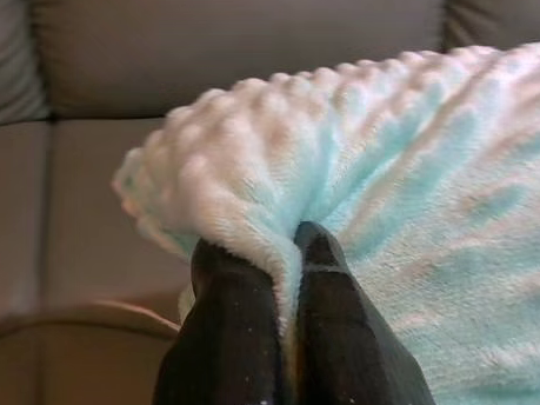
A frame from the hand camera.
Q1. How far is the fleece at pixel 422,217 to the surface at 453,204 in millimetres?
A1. 8 mm

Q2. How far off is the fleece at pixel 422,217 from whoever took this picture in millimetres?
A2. 111 mm

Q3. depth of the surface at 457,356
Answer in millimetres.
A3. 89 mm

